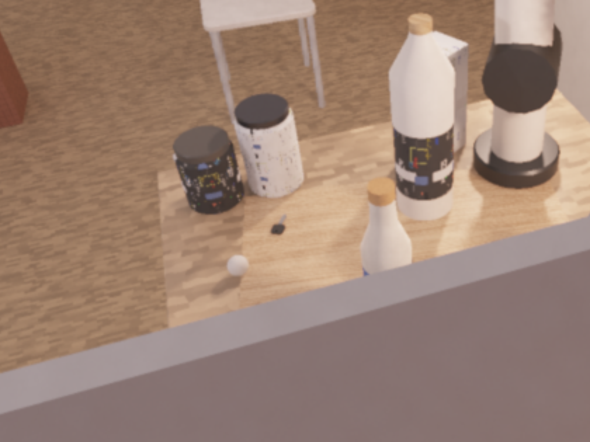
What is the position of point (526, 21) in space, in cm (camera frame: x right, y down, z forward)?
(31.1, -27.0, 87.1)

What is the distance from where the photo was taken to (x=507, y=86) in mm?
927

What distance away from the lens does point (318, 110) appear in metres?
2.953

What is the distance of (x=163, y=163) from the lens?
110.72 inches

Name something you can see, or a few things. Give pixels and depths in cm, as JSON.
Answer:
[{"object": "bottle", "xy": [423, 124], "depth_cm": 89.6}, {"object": "jar", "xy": [269, 145], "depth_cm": 103.0}]

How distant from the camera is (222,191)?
106.5 cm

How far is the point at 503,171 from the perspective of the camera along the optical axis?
1.020m

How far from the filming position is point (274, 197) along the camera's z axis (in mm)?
1098

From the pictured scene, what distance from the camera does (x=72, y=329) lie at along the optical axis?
87.82 inches

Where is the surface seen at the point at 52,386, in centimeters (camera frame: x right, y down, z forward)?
(-9.3, 6.4, 28.8)

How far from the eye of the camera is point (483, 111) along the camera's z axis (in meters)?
1.204
